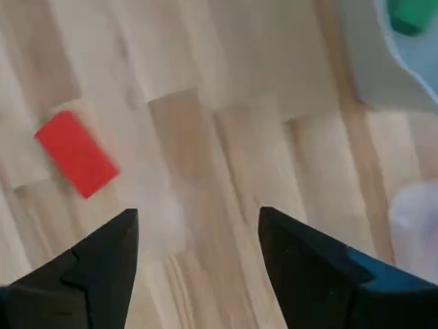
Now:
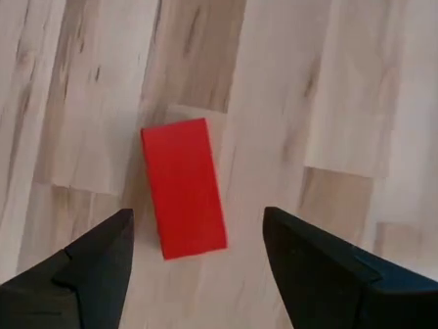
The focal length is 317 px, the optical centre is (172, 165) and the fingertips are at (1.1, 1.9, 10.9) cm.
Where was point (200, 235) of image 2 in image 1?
[97, 175]
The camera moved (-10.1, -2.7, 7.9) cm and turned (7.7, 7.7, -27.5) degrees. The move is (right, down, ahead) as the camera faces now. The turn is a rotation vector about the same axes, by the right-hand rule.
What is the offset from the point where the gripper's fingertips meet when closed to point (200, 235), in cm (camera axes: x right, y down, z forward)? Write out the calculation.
In image 1: (97, 175)
Lens distortion: small
Without the rotation = (97, 175) rotated by (-7.7, -7.7, 27.5) degrees = (45, 170)
Parallax in x = 45 - 200 = -155 px
Pixels from centre = 45 - 172 = -127 px
Depth = (focal length * move right - pixels from centre * move ahead) / parallax = (317 * (-10.1) - (-127) * 7.9) / (-155) = (-3201.7 - (-1003.3)) / (-155) = -2198.4 / (-155) = 14.2 cm
Right of the camera = (x - centre x) * depth / focal length = (200 - 172) * 14.2 / 317 = 1.3 cm
Down from the camera = (y - centre y) * depth / focal length = (235 - 165) * 14.2 / 317 = 3.1 cm
From the fingertips = (right, down, depth) - fingertips = (1.3, 3.1, 14.2) - (1.1, 1.9, 10.9) = (0.2, 1.2, 3.3) cm
If I closed now, would that point be between the fingertips? no
